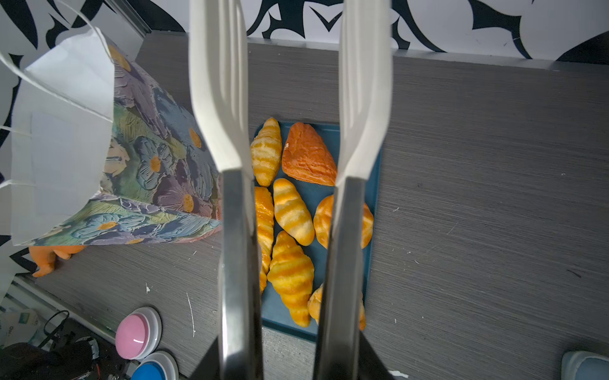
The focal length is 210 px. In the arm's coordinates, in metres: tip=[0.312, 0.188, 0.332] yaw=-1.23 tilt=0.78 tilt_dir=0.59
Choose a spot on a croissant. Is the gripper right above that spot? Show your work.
Croissant: pixel (292, 215)
Where the gripper would land: (288, 314)
Error right in the picture ≈ -0.058 m
Error up in the picture ≈ 0.093 m
Picture right, in the arm's axes = (cos(yaw), sin(yaw)) = (cos(-1.23), sin(-1.23)) = (0.334, -0.942)
Picture up, in the arm's axes = (-sin(yaw), cos(yaw)) = (0.942, 0.334)
Move = error right * picture right + error up * picture up = -0.058 * (0.334, -0.942) + 0.093 * (0.942, 0.334) = (0.068, 0.086) m
Goal = tip + move = (0.312, 0.188) + (0.068, 0.086) = (0.380, 0.274) m
Length of the move = sqrt(0.068^2 + 0.086^2) = 0.110 m
Lined up (within 0.02 m)? 0.110 >= 0.02, so no
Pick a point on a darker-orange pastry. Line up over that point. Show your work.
Darker-orange pastry: pixel (307, 161)
Where the gripper would land: (288, 314)
Error right in the picture ≈ -0.028 m, after correcting for the viewing angle (in raw pixels, the point is right of the landing spot)
Error up in the picture ≈ 0.185 m
Picture right, in the arm's axes = (cos(yaw), sin(yaw)) = (cos(-1.23), sin(-1.23)) = (0.334, -0.942)
Picture up, in the arm's axes = (-sin(yaw), cos(yaw)) = (0.942, 0.334)
Move = error right * picture right + error up * picture up = -0.028 * (0.334, -0.942) + 0.185 * (0.942, 0.334) = (0.165, 0.088) m
Goal = tip + move = (0.312, 0.188) + (0.165, 0.088) = (0.477, 0.276) m
Length of the move = sqrt(0.165^2 + 0.088^2) = 0.187 m
Lined up to begin with (within 0.02 m)? 0.187 >= 0.02, so no
